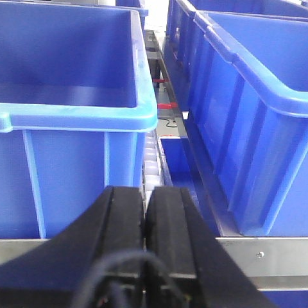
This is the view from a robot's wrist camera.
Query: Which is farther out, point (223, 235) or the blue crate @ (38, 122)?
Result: Point (223, 235).
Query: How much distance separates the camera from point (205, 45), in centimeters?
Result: Around 50 cm.
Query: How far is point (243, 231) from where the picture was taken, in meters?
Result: Around 0.36 m.
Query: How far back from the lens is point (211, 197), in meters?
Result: Around 0.41 m.
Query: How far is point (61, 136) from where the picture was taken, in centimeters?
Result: Around 25 cm.
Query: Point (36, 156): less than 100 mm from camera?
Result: No.
